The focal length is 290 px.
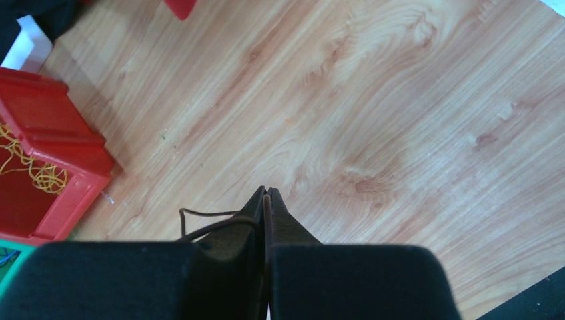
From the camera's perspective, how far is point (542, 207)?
0.18 m

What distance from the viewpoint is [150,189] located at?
29.8 centimetres

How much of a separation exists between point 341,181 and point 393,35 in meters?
0.11

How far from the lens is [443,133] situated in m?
0.20

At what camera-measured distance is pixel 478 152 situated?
189 millimetres

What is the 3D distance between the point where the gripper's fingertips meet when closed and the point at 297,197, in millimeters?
91

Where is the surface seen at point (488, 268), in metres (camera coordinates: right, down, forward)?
(0.138, 0.073, 0.188)

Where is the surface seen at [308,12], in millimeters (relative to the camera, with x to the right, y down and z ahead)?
(23, -117, 228)

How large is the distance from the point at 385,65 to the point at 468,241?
0.443ft

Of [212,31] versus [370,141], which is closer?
[370,141]

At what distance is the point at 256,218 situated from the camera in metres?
0.10

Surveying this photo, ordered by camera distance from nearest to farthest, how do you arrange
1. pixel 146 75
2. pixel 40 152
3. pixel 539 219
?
1. pixel 539 219
2. pixel 40 152
3. pixel 146 75

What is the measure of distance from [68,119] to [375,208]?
1.078 feet

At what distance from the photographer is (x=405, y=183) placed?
0.675ft

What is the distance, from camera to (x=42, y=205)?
0.33 metres

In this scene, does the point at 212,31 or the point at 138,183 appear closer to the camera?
the point at 212,31

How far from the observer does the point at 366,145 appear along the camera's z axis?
215mm

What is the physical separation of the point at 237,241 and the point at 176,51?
0.827 ft

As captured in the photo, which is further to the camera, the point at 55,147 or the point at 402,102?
the point at 55,147

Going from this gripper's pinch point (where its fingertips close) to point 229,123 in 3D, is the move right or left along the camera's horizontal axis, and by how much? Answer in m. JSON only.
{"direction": "left", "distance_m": 0.040}

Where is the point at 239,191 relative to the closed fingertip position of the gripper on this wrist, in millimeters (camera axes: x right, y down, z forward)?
(-30, 10, 109)

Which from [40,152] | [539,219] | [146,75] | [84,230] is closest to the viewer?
[539,219]

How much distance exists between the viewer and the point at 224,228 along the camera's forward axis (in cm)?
9.2

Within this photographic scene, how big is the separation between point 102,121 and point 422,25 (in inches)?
12.88

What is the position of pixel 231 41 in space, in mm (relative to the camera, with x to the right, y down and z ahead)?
(-43, -105, 256)

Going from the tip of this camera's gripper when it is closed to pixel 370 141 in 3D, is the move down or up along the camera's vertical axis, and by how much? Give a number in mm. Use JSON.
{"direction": "up", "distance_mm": 32}

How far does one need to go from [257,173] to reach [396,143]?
0.378 ft
